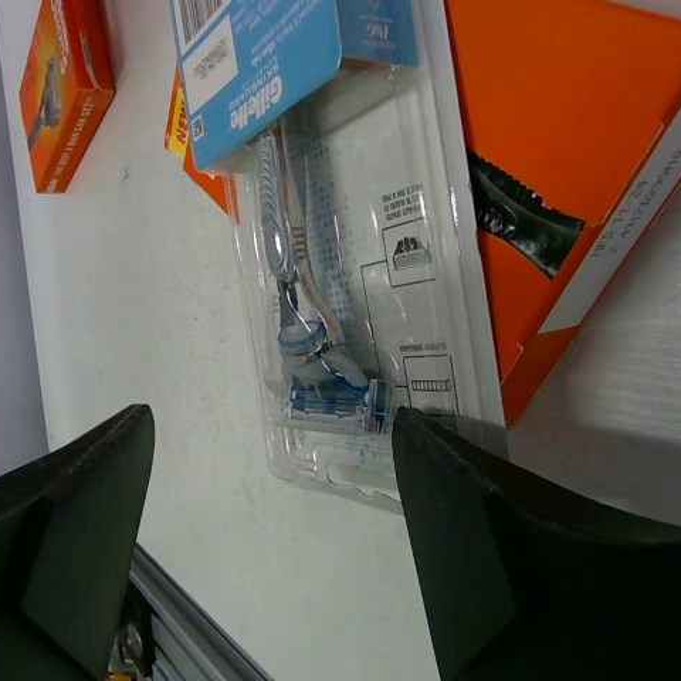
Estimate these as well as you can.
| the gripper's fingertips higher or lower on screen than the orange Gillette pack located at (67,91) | lower |
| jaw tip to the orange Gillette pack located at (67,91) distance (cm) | 34 |
